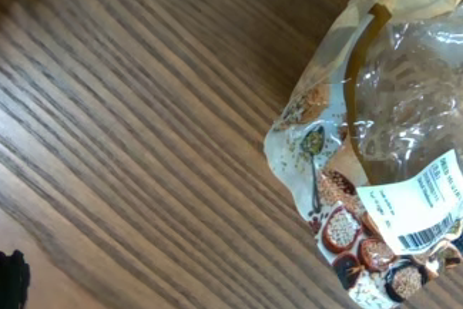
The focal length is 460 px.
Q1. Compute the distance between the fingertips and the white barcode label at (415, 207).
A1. about 10.4 cm

